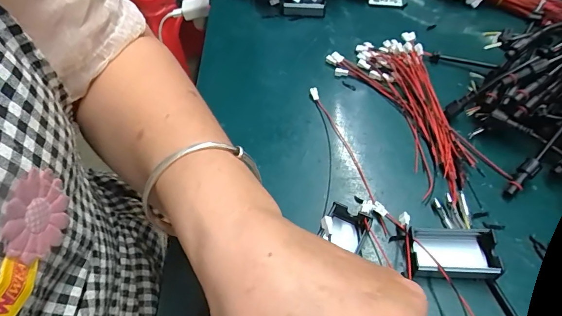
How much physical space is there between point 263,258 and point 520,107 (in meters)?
0.25

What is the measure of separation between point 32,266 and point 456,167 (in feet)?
0.91

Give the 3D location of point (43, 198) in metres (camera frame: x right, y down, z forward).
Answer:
(-0.106, 0.018, 0.163)

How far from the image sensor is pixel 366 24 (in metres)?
0.43

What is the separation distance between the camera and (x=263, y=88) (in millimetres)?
365

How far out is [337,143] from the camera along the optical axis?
1.023ft

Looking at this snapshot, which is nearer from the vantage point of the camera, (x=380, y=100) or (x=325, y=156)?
(x=325, y=156)

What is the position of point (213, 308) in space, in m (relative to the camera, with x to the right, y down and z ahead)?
(-0.027, 0.060, 0.145)

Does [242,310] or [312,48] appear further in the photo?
[312,48]

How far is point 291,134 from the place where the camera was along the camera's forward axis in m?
0.32

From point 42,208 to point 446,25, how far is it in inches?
19.19

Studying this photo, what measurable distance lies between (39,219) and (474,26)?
486 millimetres

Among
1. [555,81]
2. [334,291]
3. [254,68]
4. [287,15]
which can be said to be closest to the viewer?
[334,291]

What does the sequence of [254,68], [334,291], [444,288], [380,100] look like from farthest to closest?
1. [254,68]
2. [380,100]
3. [444,288]
4. [334,291]

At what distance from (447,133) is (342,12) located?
22.1 cm

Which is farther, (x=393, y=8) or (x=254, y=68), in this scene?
(x=393, y=8)

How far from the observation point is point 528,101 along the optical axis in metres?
0.28

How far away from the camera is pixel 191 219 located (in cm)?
16.2

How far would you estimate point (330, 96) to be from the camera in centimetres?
35.0

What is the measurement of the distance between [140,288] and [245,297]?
0.18m

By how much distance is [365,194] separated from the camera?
27.6cm

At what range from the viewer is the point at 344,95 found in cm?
35.3

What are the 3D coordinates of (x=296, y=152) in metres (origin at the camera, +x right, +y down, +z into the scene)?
(0.013, -0.005, 0.309)
